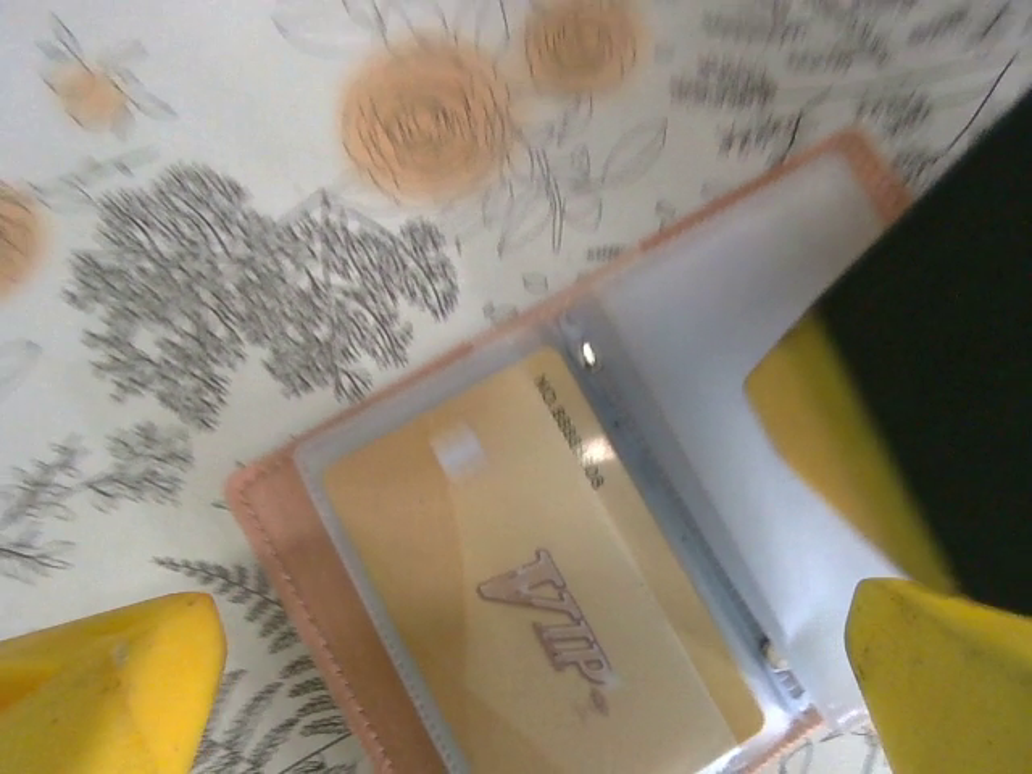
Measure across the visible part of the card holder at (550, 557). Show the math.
Real size ≈ 10.2 cm
Opposite edges: (543, 305), (782, 742)
Size in the image = √((782 - 543)² + (742 - 305)²) = 498 px
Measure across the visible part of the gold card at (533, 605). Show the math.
Real size ≈ 5.4 cm
Opposite edges: (420, 668), (661, 536)
Size in the image = √((661 - 420)² + (668 - 536)²) = 275 px
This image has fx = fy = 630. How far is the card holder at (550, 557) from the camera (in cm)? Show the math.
Depth = focal length · real size / size in the image = 630 · 10.2 / 498 = 12.9 cm
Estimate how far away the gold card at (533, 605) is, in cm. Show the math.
Depth = focal length · real size / size in the image = 630 · 5.4 / 275 = 12.4 cm
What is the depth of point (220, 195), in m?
0.143
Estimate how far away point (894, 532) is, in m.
0.070
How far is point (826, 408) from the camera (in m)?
0.071
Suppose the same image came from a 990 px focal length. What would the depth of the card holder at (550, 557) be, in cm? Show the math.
Depth = focal length · real size / size in the image = 990 · 10.2 / 498 = 20.3 cm
